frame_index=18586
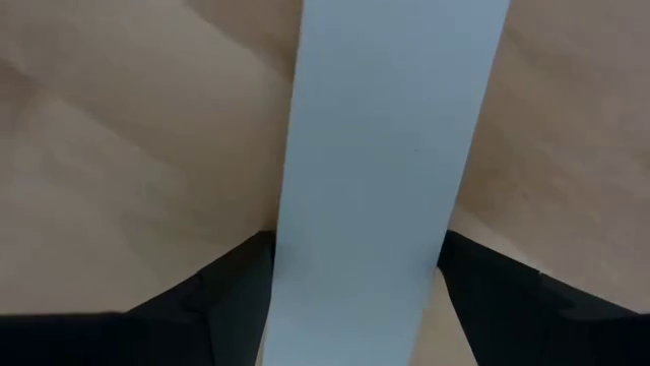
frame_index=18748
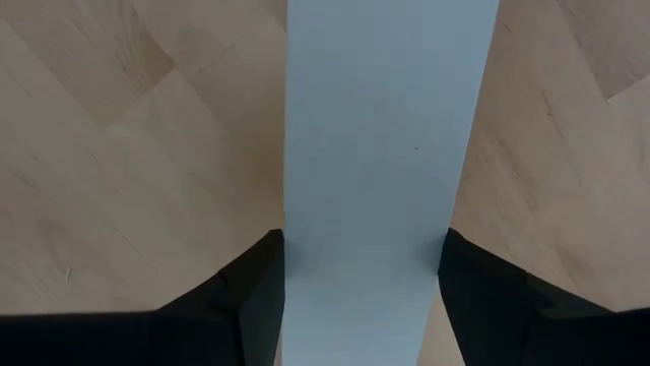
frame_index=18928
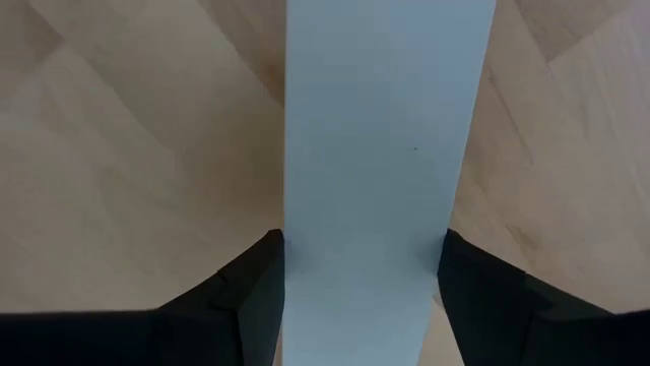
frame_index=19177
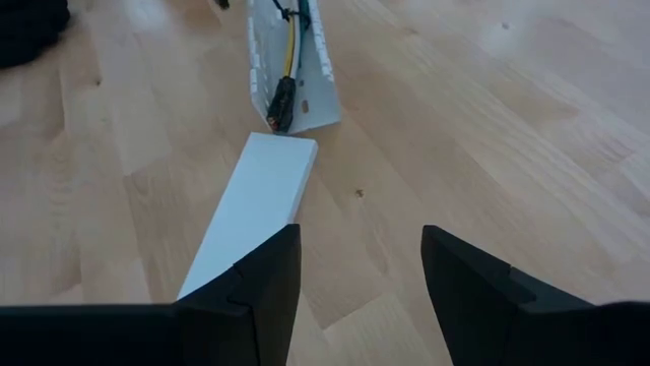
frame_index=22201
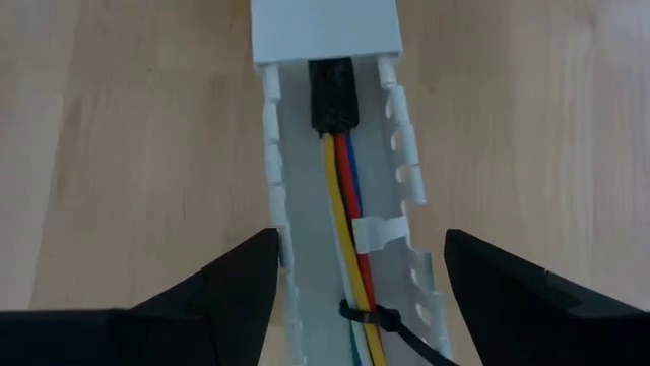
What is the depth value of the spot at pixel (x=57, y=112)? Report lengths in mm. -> The spot at pixel (x=57, y=112) sits about 160 mm away.
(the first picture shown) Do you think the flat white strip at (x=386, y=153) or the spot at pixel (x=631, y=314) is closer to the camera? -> The spot at pixel (x=631, y=314) is the nearer one.
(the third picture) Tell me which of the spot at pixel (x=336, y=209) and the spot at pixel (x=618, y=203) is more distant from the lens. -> Looks like the spot at pixel (x=618, y=203).
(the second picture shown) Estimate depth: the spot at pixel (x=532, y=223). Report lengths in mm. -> Close to 151 mm.
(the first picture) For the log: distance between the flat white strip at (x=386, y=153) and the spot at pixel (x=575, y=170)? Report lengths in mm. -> roughly 66 mm
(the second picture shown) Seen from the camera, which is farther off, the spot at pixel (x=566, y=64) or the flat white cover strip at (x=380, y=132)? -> Probably the spot at pixel (x=566, y=64).
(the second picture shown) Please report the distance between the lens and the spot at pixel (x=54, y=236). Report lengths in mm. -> Depth: 163 mm.
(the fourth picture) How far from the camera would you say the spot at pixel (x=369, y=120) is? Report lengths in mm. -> About 235 mm from the camera.
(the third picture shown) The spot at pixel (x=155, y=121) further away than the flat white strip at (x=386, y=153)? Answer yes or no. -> Yes
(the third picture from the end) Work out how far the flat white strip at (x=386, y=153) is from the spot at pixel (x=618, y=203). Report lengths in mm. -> It comes to 119 mm.
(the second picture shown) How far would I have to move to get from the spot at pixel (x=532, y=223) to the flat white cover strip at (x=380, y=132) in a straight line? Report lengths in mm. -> approx 107 mm
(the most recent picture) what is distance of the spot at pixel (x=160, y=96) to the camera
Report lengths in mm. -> The camera is 160 mm from the spot at pixel (x=160, y=96).
